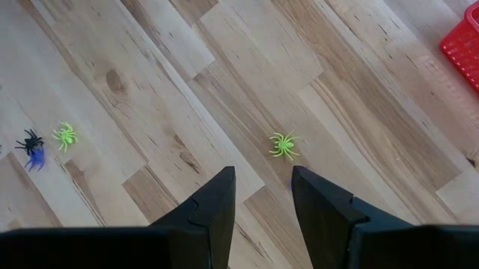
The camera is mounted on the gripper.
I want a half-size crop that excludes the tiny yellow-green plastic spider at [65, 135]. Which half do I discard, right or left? left
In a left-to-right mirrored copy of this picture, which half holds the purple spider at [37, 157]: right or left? right
